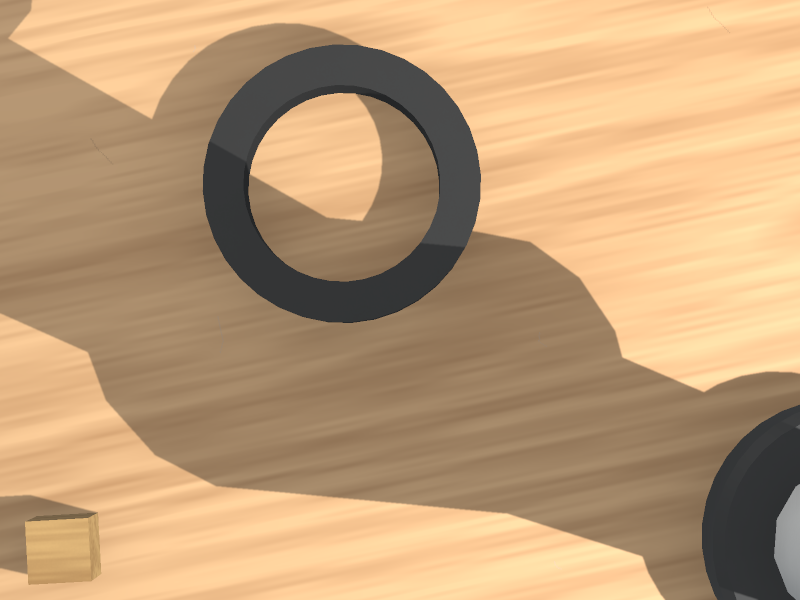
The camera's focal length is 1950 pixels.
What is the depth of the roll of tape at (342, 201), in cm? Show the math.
Physical size ≈ 10.7 cm
Edge pixels: (342, 45), (342, 322)
Apparent size = 322 - 45 = 277 px
Depth = focal length · physical size / apparent size = 1950 · 10.7 / 277 = 75.3 cm
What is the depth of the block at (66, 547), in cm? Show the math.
Physical size ≈ 2.8 cm
Edge pixels: (27, 550), (99, 546)
Apparent size = √((99 - 27)² + (550 - 546)²) = 72 px
Depth = focal length · physical size / apparent size = 1950 · 2.8 / 72 = 75.8 cm
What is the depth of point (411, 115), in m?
0.756
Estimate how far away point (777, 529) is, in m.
0.732
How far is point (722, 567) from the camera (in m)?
0.736
